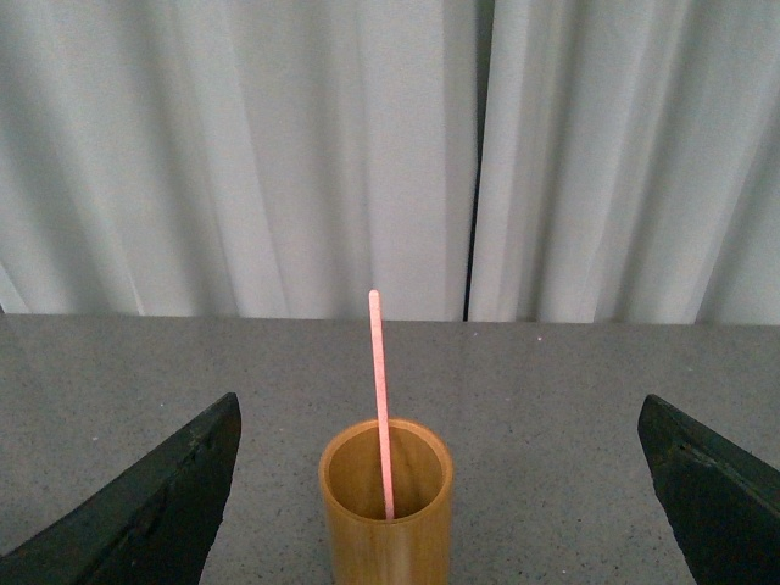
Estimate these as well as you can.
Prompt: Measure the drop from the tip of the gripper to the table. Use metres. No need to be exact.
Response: 0.29 m.

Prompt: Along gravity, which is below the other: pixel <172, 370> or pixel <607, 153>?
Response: Pixel <172, 370>.

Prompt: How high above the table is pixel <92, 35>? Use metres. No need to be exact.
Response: 0.36 m.

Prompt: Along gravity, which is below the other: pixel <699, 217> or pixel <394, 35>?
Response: Pixel <699, 217>.

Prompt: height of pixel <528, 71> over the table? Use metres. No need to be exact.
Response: 0.31 m.

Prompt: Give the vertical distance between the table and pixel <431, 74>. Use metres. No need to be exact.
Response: 0.31 m.

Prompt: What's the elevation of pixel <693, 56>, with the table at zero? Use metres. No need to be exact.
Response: 0.32 m.

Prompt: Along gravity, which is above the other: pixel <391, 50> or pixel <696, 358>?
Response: Pixel <391, 50>.

